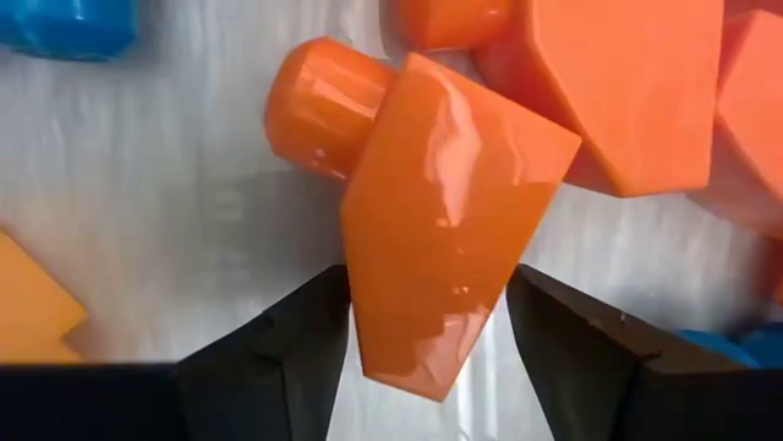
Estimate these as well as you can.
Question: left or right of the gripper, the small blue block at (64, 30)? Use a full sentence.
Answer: With respect to the fingers, the small blue block at (64, 30) is located on the left.

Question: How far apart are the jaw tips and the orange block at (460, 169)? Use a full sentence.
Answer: From the fingertips, the distance to the orange block at (460, 169) comes to 2in.

